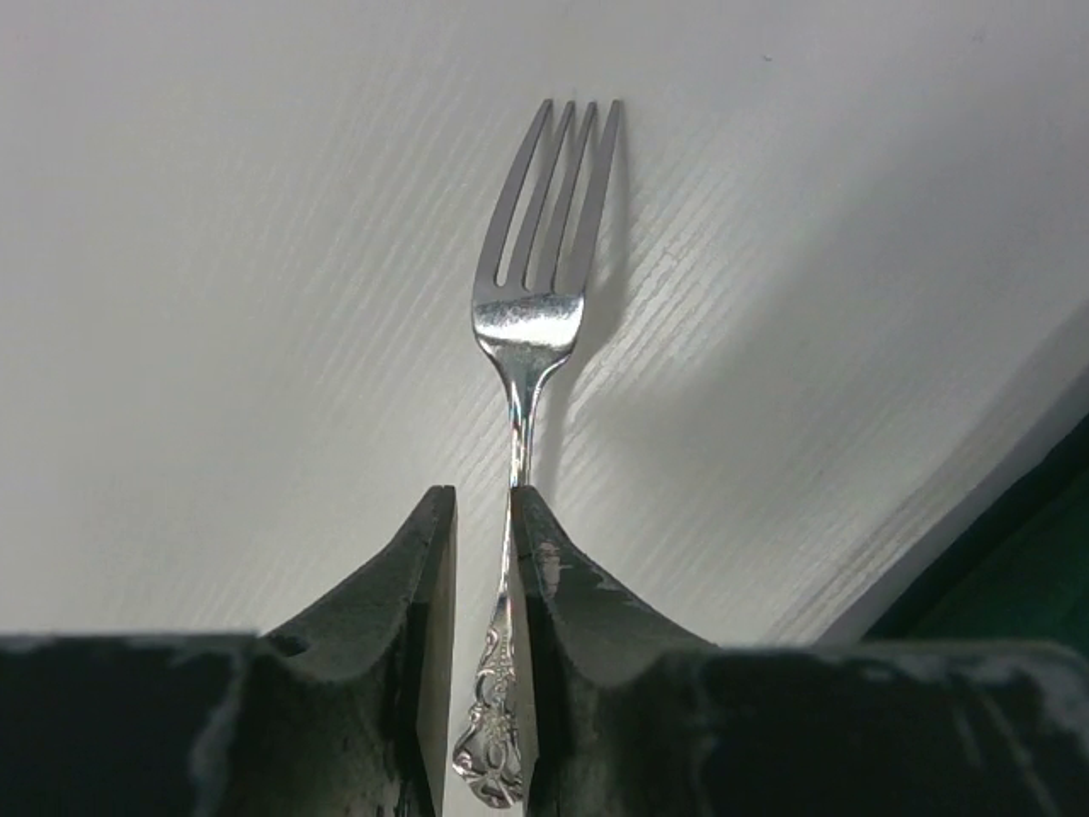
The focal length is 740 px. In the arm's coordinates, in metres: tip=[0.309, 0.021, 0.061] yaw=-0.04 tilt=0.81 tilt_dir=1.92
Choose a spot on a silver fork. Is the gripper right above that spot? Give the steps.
Silver fork: at (526, 314)
Going straight down, the gripper lands at: (553, 454)
Gap right in the image ≈ -0.001 m
Gap up in the image ≈ 0.038 m
Image right, in the arm's axes = (cos(yaw), sin(yaw)) = (cos(-0.04), sin(-0.04)) = (0.999, -0.040)
Image up, in the arm's axes = (-sin(yaw), cos(yaw)) = (0.040, 0.999)
Move = gap right · image right + gap up · image up = -0.001 · (0.999, -0.040) + 0.038 · (0.040, 0.999) = (0.001, 0.038) m
Target = tip + move = (0.309, 0.021) + (0.001, 0.038) = (0.310, 0.059) m
Distance to move = √(0.001² + 0.038²) = 0.038 m
Lined up (within 0.02 m)? 0.038 ≥ 0.02, so no
